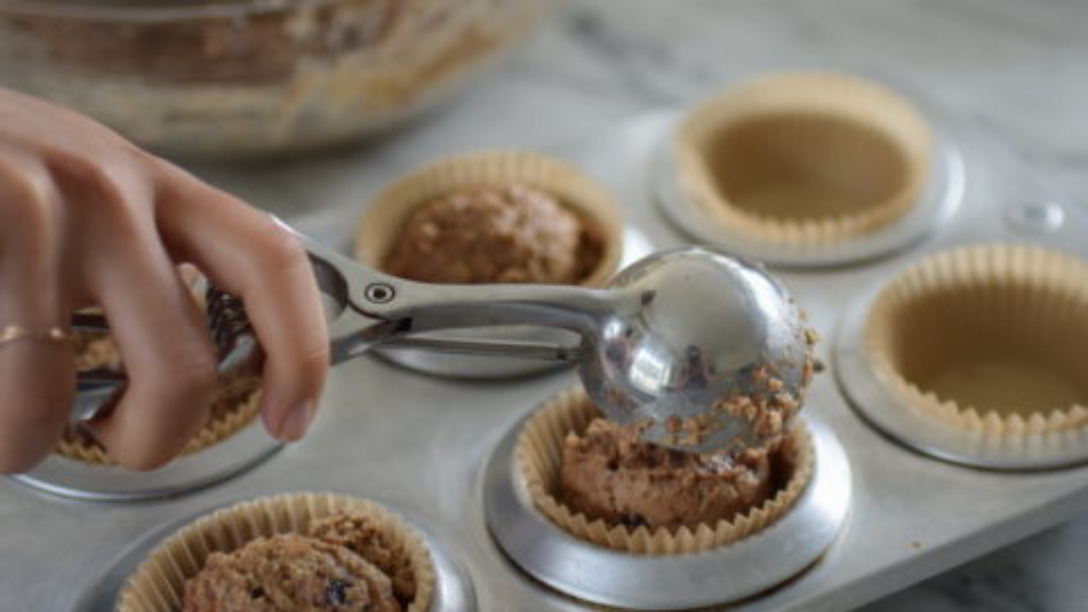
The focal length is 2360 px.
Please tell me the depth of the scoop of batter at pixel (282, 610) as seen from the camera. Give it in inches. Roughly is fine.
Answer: 21
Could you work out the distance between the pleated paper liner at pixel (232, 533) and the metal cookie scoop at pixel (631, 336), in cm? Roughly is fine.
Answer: 11
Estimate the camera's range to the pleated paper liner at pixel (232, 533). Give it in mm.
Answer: 563
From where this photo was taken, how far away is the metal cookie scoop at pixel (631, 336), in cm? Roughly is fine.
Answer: 54
